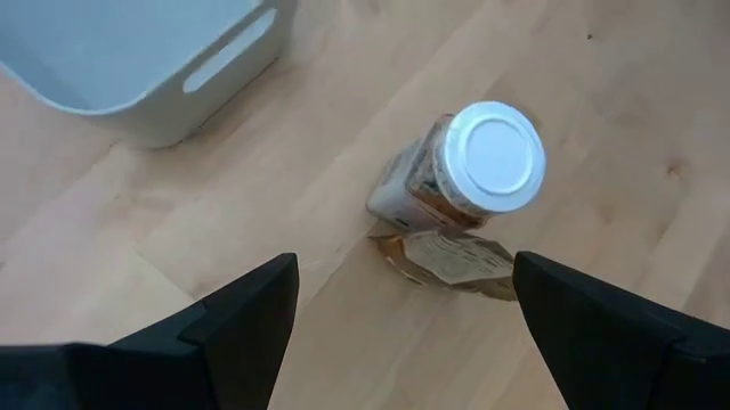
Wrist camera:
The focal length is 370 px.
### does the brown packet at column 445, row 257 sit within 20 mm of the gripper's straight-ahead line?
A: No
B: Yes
A

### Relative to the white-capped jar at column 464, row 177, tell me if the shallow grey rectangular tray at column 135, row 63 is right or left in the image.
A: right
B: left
B

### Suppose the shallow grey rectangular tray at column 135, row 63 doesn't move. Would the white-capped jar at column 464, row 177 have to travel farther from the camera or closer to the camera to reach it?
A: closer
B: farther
B

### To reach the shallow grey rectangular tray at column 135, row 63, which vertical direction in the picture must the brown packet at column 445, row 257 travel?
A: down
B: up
B

